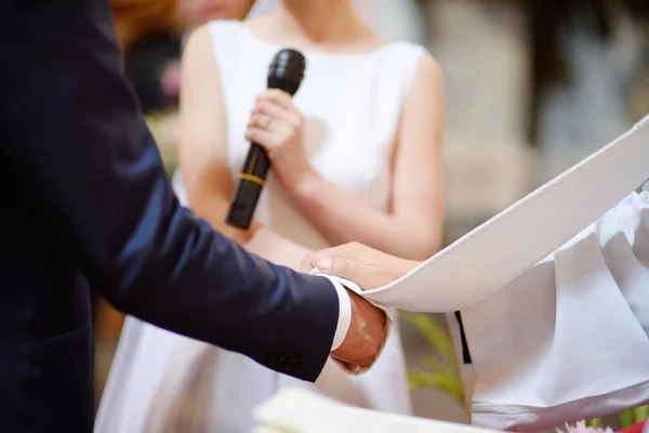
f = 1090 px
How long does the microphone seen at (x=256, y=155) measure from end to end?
0.8 feet
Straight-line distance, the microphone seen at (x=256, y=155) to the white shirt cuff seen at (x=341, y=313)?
1.0 feet
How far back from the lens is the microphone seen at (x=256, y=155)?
4.8 feet
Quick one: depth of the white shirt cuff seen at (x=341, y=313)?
4.1 feet
